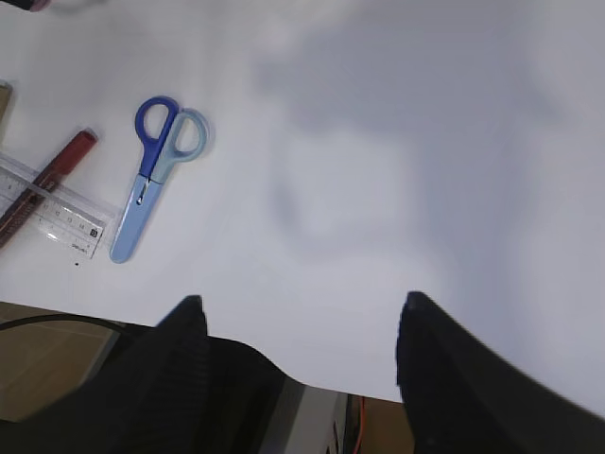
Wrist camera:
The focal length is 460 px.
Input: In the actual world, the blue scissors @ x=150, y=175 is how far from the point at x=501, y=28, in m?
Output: 0.243 metres
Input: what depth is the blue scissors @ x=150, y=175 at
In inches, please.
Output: 12.6 inches
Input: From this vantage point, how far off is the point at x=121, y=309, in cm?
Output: 34.7 centimetres
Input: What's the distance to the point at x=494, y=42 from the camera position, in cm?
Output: 28.3 centimetres
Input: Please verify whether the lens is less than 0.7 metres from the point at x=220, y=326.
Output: Yes
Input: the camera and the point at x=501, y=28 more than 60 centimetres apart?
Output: No
